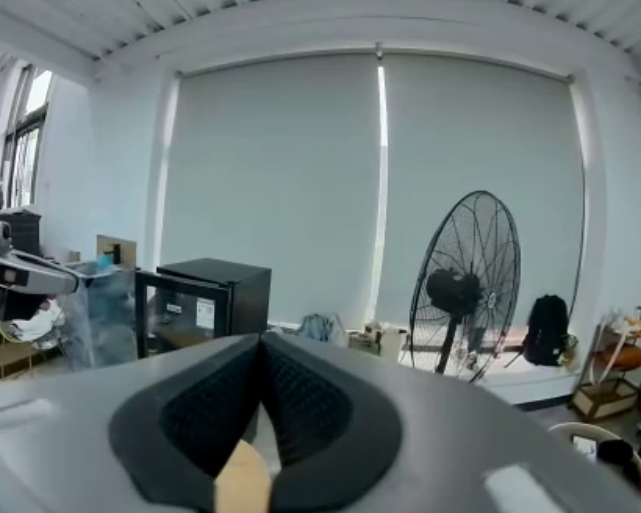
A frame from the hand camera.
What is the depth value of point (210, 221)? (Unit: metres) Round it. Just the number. 1.65
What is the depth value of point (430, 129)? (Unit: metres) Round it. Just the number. 1.43
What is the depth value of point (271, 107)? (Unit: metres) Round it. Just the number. 1.47
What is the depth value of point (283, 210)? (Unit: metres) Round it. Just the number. 1.60
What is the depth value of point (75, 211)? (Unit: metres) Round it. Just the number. 1.55
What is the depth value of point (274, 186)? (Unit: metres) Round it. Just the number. 1.58
